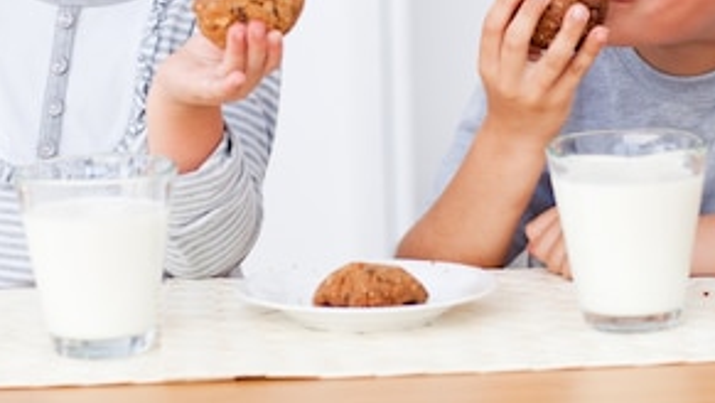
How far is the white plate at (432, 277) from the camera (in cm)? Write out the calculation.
Endpoints: (246, 302), (496, 280)
Actual size ≈ 14.3 cm
Apparent size = sqrt((496 - 246)^2 + (302 - 280)^2) = 251 px
Focal length ≈ 2200 px
Distance = focal length * actual size / apparent size = 2200 * 14.3 / 251 = 125.3 cm
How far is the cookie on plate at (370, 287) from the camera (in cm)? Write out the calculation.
Endpoints: (313, 293), (428, 293)
Actual size ≈ 6.4 cm
Apparent size = 428 - 313 = 115 px
Distance = focal length * actual size / apparent size = 2200 * 6.4 / 115 = 122.4 cm
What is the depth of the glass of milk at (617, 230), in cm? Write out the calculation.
Endpoints: (626, 129), (626, 332)
Actual size ≈ 11.0 cm
Apparent size = 332 - 129 = 203 px
Distance = focal length * actual size / apparent size = 2200 * 11.0 / 203 = 119.2 cm
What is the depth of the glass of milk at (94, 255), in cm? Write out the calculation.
Endpoints: (99, 154), (99, 359)
Actual size ≈ 10.9 cm
Apparent size = 359 - 154 = 205 px
Distance = focal length * actual size / apparent size = 2200 * 10.9 / 205 = 117.0 cm
